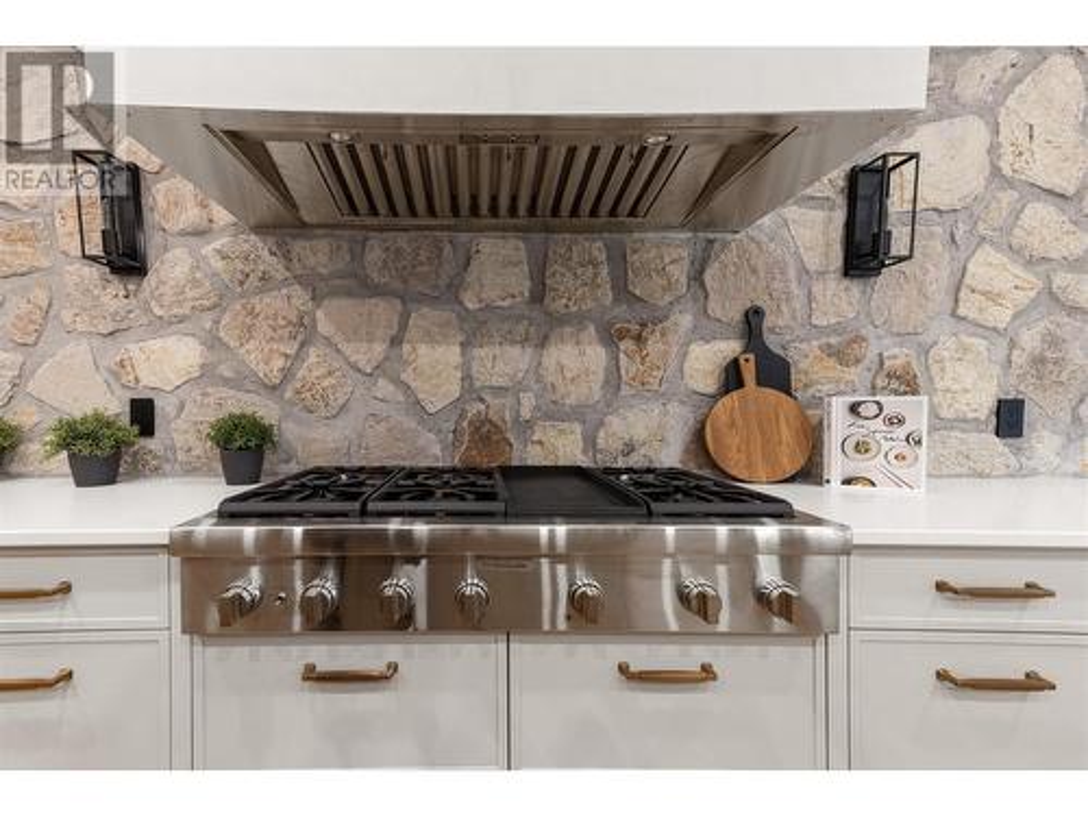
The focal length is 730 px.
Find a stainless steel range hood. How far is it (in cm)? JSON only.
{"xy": [514, 133], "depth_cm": 133.6}
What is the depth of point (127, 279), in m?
1.979
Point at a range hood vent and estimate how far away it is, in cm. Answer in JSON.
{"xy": [499, 175], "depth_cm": 159.1}
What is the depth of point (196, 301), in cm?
198.2
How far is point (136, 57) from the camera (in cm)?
116.8
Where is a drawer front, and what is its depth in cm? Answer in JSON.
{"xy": [666, 714], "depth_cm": 128.9}
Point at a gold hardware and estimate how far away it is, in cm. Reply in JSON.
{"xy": [999, 682], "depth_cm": 127.7}
